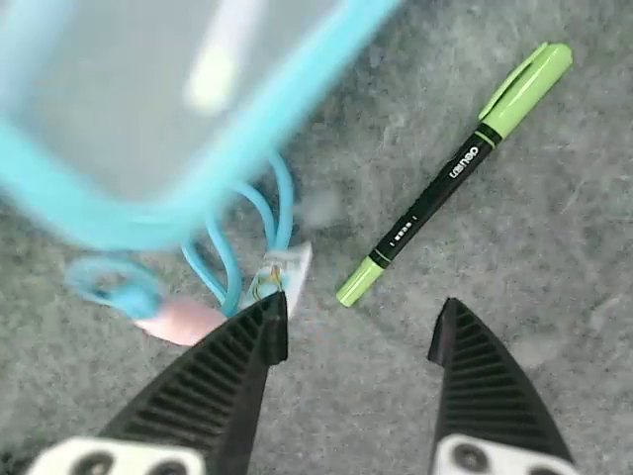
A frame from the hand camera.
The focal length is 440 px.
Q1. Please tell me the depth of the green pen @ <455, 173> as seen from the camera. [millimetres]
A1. Approx. 190 mm.

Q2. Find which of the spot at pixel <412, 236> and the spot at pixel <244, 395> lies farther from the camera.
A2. The spot at pixel <412, 236>.

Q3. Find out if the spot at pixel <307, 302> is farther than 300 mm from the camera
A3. No.

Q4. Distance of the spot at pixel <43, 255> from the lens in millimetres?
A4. Approx. 203 mm.

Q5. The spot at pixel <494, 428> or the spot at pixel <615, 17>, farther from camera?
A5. The spot at pixel <615, 17>.

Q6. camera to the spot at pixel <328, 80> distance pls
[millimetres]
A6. Approx. 186 mm.

